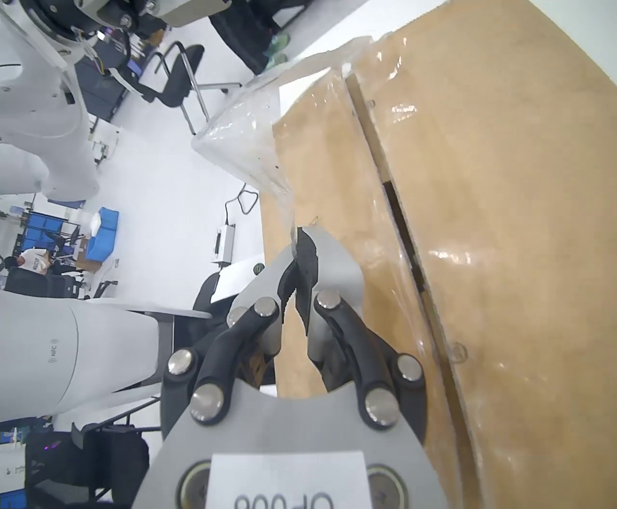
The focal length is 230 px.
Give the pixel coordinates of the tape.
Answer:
(251, 140)

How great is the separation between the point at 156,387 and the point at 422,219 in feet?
2.31

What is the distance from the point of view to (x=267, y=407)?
0.188 ft

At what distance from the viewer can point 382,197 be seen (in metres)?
0.15

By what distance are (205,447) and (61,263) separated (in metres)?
4.27

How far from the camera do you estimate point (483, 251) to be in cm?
10.7

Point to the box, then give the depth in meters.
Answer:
(482, 193), 0.113 meters

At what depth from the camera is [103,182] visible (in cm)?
369.7

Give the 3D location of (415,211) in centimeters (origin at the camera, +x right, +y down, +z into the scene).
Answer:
(6.7, -1.9, 13.2)

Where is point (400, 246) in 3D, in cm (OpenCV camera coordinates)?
(6.0, 0.1, 13.6)

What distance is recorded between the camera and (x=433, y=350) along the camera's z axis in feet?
0.37

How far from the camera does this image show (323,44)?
464 mm

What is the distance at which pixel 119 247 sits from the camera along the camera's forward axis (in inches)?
104.38

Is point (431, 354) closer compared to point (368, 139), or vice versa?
point (431, 354)

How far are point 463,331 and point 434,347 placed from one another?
1.7 cm

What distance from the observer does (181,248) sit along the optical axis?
1.84 m

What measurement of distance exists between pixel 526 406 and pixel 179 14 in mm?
295

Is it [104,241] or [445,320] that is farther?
[104,241]

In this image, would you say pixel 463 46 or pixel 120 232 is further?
pixel 120 232
